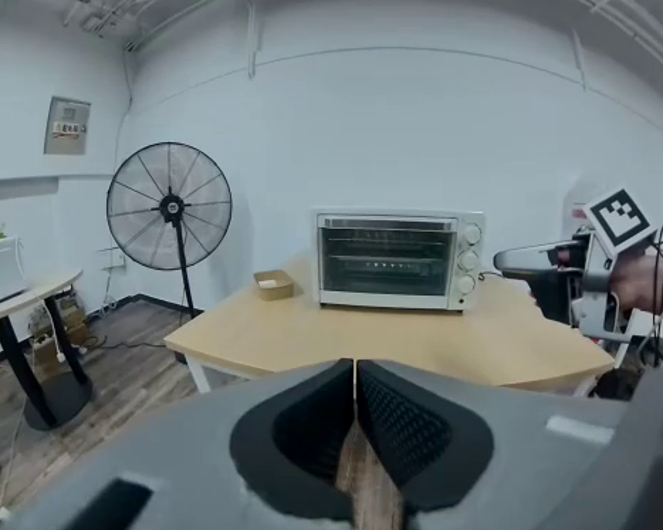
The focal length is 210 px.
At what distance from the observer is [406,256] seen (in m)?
0.516

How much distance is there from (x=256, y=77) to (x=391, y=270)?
5.842 ft

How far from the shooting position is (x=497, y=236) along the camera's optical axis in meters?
1.177

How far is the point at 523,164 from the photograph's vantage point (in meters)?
1.011

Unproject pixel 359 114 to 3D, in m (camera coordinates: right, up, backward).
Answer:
(0.168, 0.980, -1.201)

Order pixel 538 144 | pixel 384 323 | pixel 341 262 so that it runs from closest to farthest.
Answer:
pixel 384 323 < pixel 341 262 < pixel 538 144

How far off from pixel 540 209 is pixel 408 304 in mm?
1419

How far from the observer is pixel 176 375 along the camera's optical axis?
3.956 feet

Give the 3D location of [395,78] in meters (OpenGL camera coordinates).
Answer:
(0.394, 1.223, -1.083)

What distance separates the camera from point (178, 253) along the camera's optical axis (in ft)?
4.244

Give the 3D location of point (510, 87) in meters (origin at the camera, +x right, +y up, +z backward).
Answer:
(1.190, 1.213, -0.887)

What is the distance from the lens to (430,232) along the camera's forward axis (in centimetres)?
47.3

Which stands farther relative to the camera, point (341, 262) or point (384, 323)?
point (341, 262)

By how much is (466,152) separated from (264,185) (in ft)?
4.566

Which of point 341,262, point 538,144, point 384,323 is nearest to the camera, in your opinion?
point 384,323

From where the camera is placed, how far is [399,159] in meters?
1.219

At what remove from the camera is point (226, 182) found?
1296 mm

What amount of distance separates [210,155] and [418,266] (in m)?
1.791

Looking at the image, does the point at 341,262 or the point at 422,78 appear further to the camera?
the point at 422,78

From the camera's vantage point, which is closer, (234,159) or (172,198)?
(172,198)

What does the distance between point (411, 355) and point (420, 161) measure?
4.034 ft

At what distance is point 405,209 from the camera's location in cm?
46.5

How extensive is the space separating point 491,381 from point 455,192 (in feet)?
4.039
